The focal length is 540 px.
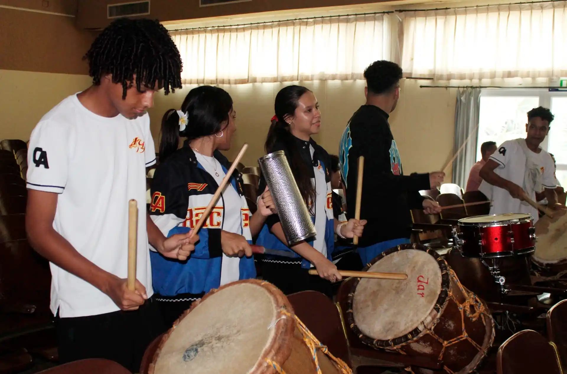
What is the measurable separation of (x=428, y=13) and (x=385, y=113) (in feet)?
15.8

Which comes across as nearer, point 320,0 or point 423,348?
point 423,348

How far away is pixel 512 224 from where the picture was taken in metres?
3.12

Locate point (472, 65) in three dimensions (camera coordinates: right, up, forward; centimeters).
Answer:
(245, 159, 697)

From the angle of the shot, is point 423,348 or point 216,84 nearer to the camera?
point 423,348

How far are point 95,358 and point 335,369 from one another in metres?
0.63

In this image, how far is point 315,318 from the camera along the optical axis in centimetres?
193

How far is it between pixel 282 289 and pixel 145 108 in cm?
124

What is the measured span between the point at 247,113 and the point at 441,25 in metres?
3.34

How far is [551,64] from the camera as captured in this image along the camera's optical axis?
258 inches

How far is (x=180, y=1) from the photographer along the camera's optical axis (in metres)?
8.62

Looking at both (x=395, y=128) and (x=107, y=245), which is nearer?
(x=107, y=245)

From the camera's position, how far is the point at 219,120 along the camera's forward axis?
6.85ft

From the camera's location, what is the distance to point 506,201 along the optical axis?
454 cm

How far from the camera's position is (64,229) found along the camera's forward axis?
58.7 inches

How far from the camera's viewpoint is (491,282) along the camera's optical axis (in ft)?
10.0

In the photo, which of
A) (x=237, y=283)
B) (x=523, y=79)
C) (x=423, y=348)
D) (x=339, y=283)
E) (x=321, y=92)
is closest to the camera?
(x=237, y=283)

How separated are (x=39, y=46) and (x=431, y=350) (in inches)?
368

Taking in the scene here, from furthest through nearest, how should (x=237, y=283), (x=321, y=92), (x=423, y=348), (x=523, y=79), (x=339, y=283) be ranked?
(x=321, y=92) → (x=523, y=79) → (x=339, y=283) → (x=423, y=348) → (x=237, y=283)

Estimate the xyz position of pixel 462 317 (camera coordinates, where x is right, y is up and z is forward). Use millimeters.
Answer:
(681, -499, 2047)

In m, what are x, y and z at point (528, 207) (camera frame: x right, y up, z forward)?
(2.06, -0.17, 4.50)

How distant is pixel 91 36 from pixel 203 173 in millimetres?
9183

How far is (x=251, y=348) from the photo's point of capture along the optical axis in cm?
119
